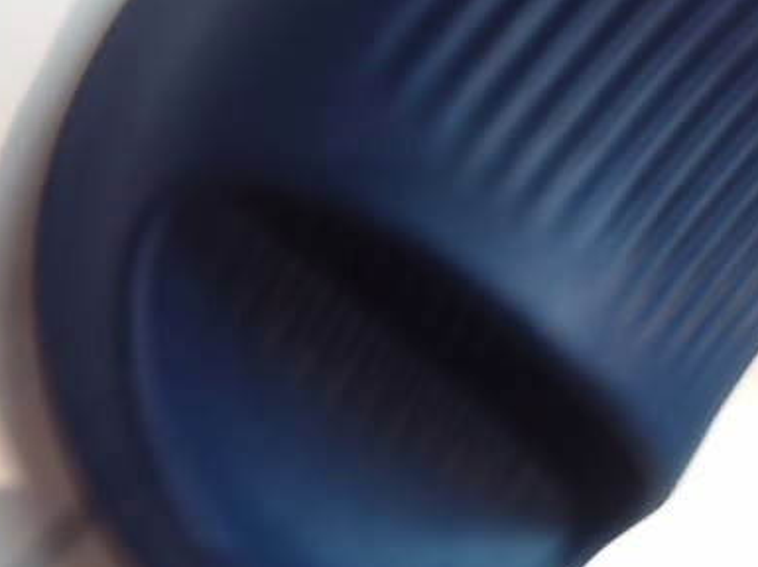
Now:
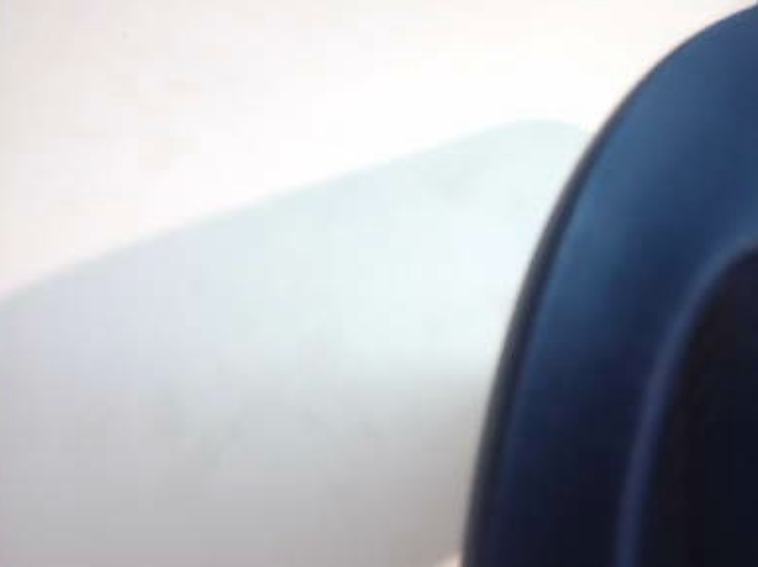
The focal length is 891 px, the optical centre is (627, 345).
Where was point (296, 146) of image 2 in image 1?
out of view
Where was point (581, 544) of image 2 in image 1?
moved
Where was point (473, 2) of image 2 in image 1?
out of view
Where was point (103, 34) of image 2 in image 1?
out of view
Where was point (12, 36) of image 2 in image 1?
out of view
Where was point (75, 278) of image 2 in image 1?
out of view
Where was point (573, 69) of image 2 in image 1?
out of view
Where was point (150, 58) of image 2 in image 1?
out of view
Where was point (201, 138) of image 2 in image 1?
out of view
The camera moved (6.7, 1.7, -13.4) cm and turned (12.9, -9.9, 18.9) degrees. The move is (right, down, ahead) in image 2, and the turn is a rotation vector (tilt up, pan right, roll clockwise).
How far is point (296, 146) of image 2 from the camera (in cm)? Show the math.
In image 1: out of view, so can't triangulate
Estimated depth ≈ 31.0 cm
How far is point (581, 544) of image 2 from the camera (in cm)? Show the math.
In image 1: it moved, so can't triangulate
Estimated depth ≈ 8.9 cm
